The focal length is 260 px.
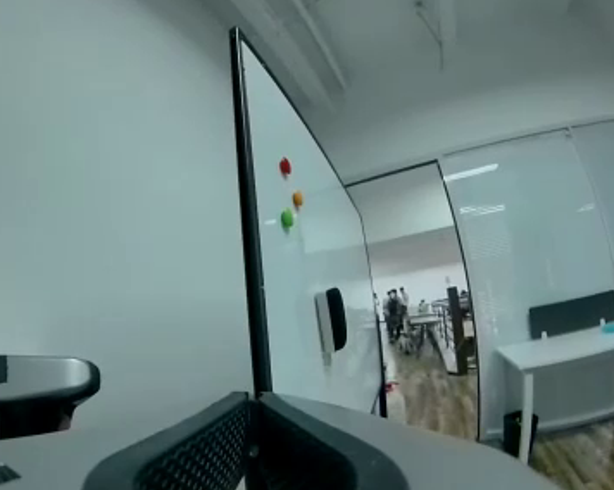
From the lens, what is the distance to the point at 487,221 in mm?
1933

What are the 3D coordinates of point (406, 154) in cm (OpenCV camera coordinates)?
(90.8, -81.6, 229.4)

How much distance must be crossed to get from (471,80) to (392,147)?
3.302 ft

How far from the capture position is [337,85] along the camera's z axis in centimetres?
243.7

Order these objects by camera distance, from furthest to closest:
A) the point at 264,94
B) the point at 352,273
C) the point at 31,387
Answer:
the point at 352,273
the point at 264,94
the point at 31,387

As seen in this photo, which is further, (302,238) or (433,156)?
(433,156)

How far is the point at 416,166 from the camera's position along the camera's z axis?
2250 millimetres

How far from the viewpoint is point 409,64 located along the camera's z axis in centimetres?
229.4

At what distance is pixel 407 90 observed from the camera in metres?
2.299

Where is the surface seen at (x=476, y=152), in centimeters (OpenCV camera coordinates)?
(145.1, -77.9, 202.5)

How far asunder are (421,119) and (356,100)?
0.679m

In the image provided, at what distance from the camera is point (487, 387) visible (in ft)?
5.607

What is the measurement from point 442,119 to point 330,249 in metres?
2.220

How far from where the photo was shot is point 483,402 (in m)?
1.693

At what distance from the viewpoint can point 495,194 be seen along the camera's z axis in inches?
75.87

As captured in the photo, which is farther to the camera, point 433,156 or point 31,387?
point 433,156

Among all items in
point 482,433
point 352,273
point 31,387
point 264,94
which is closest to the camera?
point 31,387

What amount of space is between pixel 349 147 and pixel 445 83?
1.113 m

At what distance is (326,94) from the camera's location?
2462mm

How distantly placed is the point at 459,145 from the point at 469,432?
240.4 centimetres

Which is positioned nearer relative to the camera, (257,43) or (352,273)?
(352,273)

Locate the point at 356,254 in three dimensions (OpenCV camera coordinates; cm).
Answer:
(19.6, 3.7, 103.9)

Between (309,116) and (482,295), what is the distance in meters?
2.342
